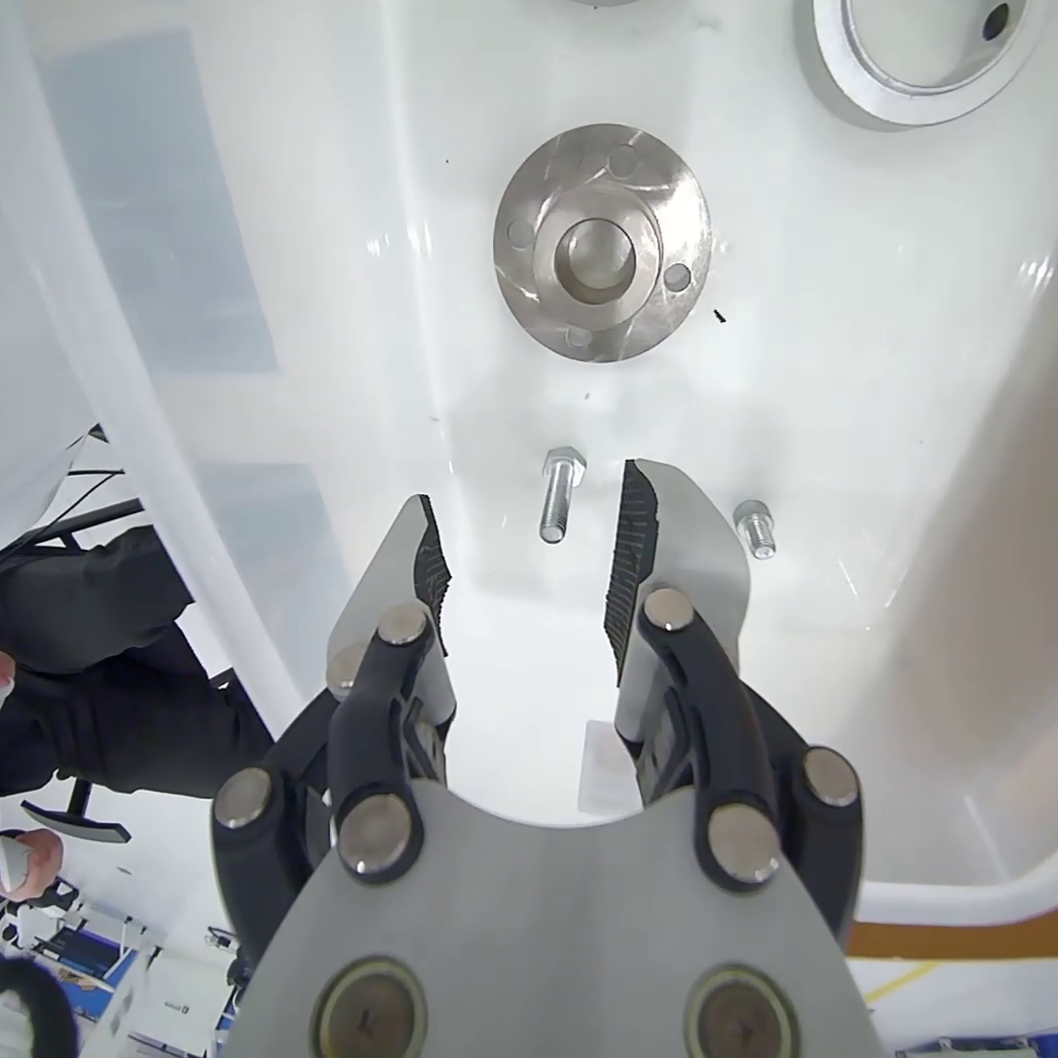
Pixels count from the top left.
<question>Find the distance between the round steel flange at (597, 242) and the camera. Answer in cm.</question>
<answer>11.1 cm</answer>
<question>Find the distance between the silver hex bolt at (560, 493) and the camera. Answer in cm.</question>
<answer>16.0 cm</answer>
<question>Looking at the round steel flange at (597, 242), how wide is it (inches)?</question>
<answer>2.2 in</answer>
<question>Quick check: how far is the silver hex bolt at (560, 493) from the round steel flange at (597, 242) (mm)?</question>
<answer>76 mm</answer>
